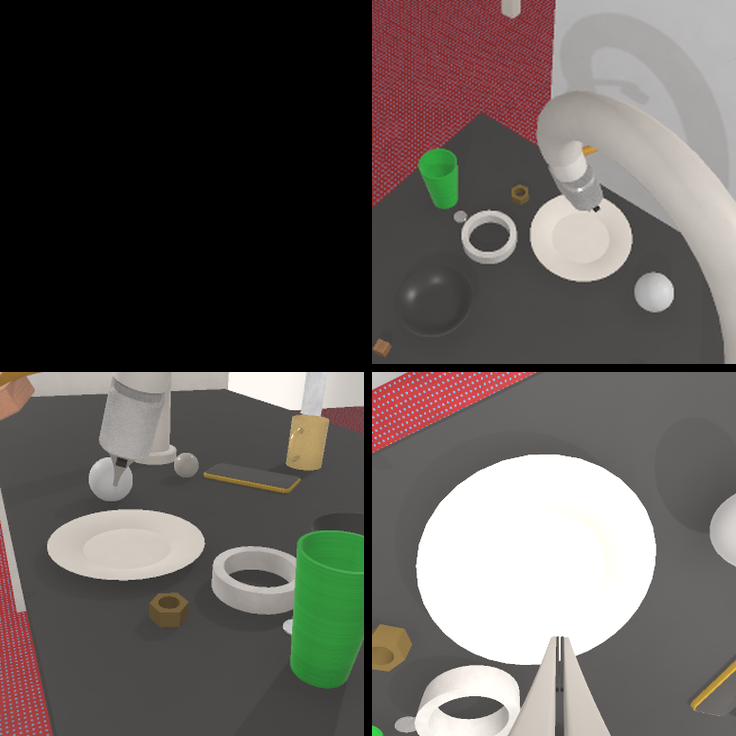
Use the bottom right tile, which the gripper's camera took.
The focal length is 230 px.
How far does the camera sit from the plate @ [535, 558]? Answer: 18.6 centimeters, roughly.
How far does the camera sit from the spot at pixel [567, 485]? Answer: 15.8 centimeters, roughly.
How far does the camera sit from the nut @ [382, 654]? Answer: 19.6 centimeters, roughly.
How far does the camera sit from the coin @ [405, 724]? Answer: 24.6 centimeters, roughly.
